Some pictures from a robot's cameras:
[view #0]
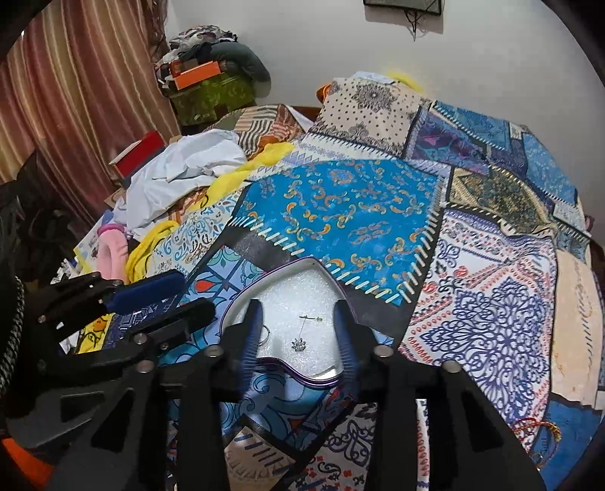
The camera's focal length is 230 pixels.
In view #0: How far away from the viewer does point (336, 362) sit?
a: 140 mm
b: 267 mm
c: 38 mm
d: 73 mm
a
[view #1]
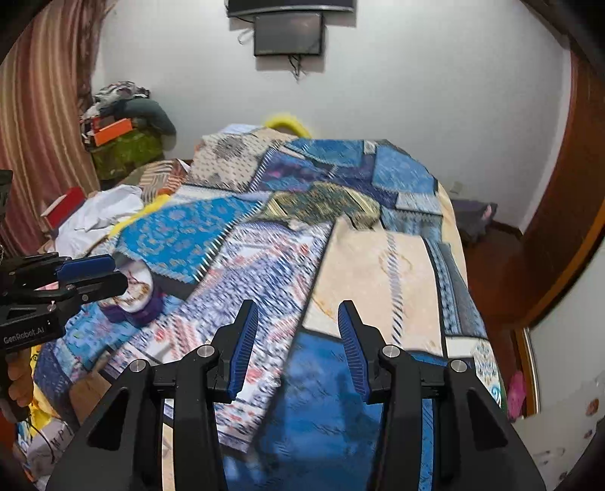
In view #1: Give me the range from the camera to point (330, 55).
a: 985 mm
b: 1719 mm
a
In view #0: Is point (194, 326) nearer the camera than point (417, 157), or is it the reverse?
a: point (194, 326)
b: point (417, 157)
a
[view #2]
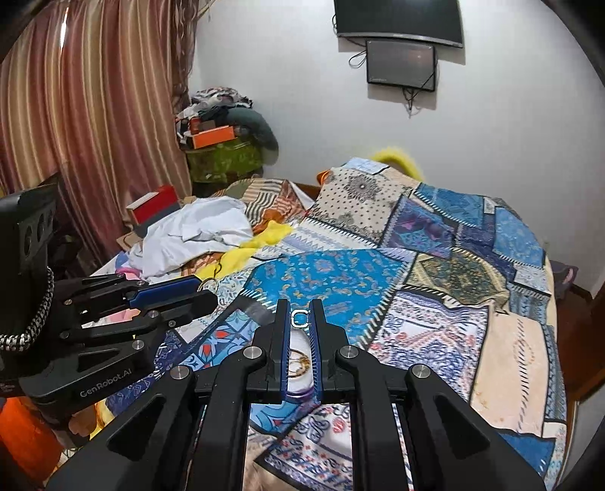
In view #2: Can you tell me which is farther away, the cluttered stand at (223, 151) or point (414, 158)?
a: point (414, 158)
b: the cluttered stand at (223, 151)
b
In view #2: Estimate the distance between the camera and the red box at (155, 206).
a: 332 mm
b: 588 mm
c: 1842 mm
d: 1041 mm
d
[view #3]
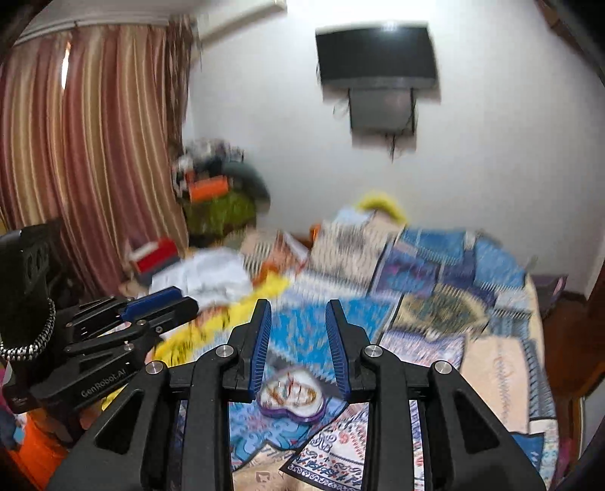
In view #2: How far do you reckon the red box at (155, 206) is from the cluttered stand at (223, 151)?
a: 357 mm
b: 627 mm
b
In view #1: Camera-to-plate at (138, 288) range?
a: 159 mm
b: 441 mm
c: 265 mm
c
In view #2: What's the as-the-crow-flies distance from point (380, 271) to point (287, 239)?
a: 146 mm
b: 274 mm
b
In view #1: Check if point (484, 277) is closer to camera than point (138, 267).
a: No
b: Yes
a
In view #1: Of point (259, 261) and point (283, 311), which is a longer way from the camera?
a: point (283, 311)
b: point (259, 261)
b
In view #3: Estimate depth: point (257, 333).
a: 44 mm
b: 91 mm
b
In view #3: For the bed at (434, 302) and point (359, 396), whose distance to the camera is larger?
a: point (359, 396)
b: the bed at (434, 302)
b
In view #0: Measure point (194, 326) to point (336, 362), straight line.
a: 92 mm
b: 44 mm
a
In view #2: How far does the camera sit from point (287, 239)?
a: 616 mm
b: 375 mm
a
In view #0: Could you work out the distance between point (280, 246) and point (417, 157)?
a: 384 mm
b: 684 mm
a
